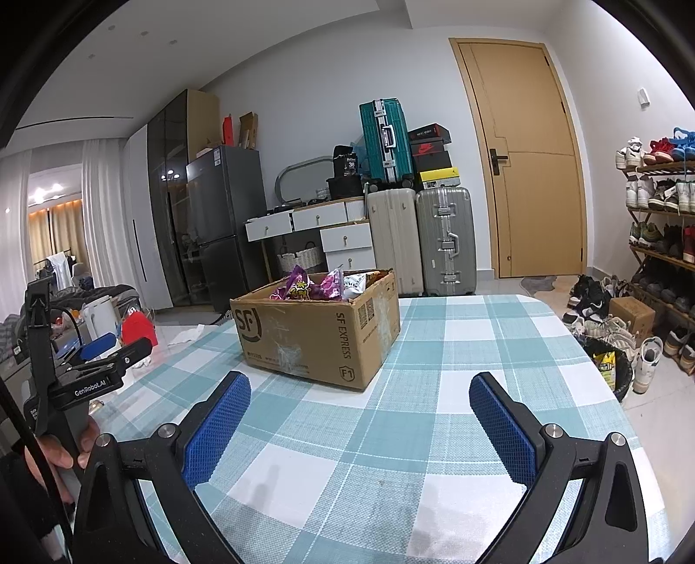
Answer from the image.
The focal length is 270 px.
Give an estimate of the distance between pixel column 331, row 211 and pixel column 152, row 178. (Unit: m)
roughly 2.3 meters
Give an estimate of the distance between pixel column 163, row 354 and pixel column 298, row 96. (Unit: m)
roughly 2.4 meters
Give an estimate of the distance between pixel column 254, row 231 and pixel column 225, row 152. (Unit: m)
roughly 0.8 meters
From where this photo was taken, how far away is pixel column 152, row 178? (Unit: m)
roughly 2.0 meters
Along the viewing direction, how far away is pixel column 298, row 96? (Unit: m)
roughly 1.9 meters
